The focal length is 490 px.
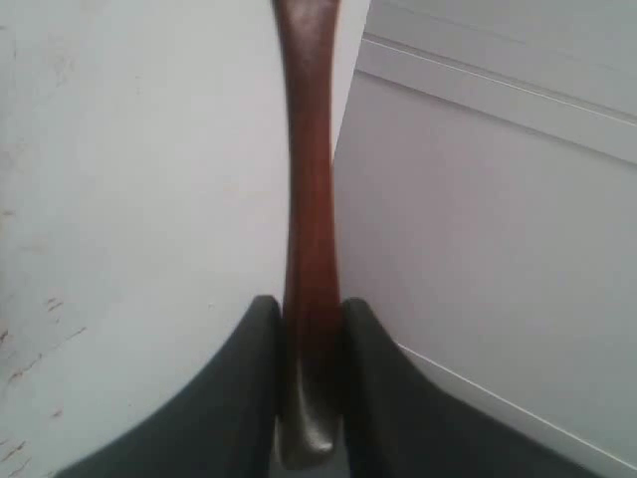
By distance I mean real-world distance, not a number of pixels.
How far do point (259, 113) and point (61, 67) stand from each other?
162mm

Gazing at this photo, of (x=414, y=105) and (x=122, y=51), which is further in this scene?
(x=414, y=105)

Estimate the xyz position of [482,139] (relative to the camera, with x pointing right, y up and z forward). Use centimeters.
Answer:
(27.2, 12.8, 81.4)

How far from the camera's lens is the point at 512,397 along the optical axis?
0.996 m

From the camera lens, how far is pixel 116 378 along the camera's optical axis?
309 millimetres

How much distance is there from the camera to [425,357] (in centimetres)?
105.3

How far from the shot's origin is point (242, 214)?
37.8 cm

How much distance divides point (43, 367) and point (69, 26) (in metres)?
0.165

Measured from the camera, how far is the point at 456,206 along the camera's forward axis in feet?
2.883

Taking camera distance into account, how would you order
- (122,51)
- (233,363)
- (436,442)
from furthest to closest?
(122,51) > (233,363) > (436,442)

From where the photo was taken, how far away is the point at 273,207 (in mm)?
423

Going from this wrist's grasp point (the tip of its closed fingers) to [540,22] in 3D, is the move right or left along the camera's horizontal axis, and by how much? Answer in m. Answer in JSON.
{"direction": "right", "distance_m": 0.320}

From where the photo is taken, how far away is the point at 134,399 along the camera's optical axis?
0.335 metres

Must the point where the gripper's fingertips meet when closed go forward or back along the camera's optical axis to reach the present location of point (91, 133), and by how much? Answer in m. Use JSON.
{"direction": "forward", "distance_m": 0.105}

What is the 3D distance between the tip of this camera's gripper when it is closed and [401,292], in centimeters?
91.2

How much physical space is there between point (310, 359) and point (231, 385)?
0.031 meters

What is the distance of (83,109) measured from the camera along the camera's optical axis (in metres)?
0.216

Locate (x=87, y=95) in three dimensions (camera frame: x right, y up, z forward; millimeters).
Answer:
(-100, 53, 216)

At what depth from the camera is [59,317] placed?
247 mm

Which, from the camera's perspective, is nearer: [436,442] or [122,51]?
[436,442]

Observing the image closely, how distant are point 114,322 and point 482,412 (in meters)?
0.942

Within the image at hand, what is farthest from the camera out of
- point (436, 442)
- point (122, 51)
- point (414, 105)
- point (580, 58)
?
point (414, 105)

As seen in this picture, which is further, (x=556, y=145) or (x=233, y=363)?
(x=556, y=145)

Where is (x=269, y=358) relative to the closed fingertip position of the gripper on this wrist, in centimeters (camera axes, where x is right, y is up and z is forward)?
(-1.1, 0.5, -2.1)

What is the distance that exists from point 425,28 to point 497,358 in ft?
2.078

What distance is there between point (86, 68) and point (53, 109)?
0.023 meters

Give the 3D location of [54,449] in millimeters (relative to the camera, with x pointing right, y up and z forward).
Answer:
(-148, -131, 279)
